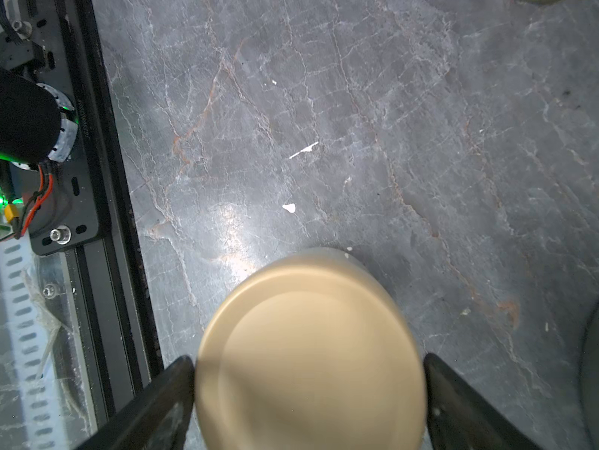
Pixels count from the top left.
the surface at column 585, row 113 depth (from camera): 170 mm
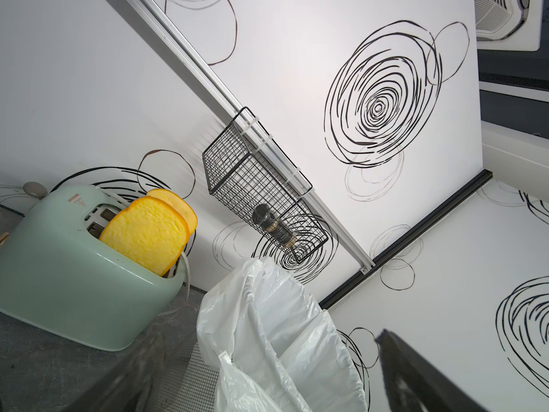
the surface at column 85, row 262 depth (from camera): 296 mm
